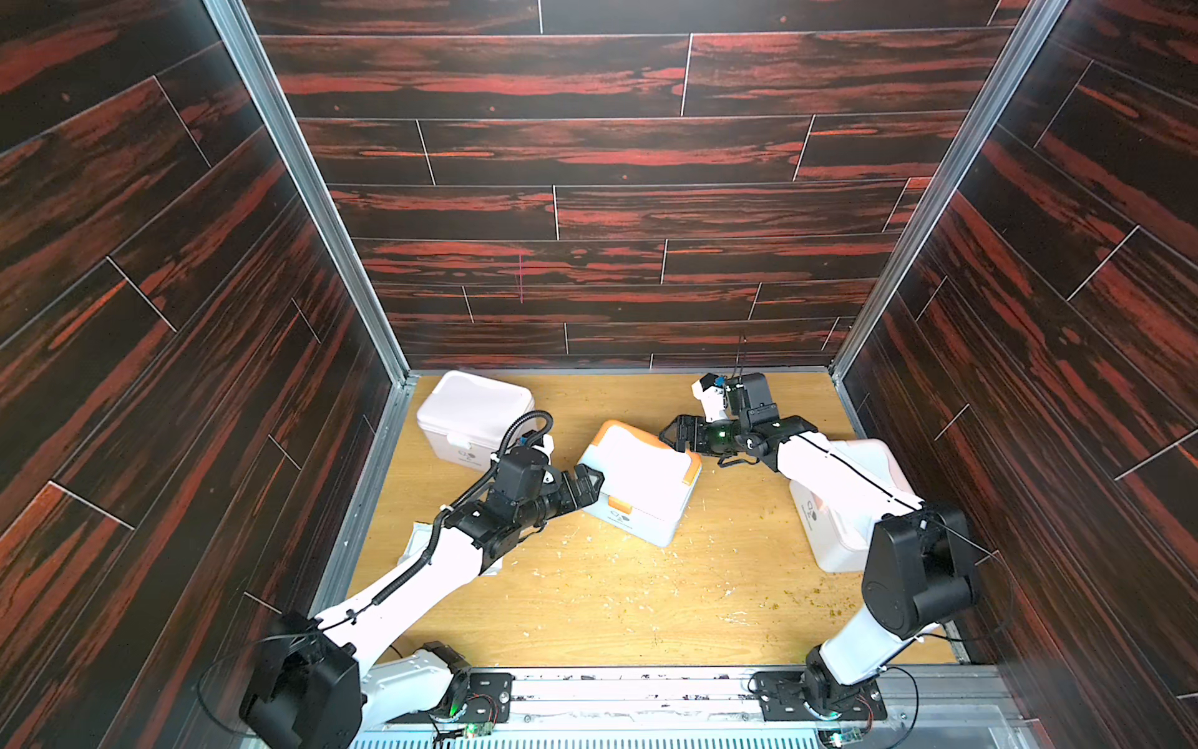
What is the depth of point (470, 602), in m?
0.862
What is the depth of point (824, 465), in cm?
57.1
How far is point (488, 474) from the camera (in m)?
0.634
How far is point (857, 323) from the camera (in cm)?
111.7
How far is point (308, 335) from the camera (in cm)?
88.3
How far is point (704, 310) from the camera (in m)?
1.090
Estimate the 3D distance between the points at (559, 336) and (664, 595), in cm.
65.5
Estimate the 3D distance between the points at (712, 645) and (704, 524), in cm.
22.8
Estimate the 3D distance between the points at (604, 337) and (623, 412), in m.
0.197
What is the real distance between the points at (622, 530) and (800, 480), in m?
0.408
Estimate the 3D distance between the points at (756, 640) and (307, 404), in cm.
93.9
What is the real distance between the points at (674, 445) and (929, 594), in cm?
41.4
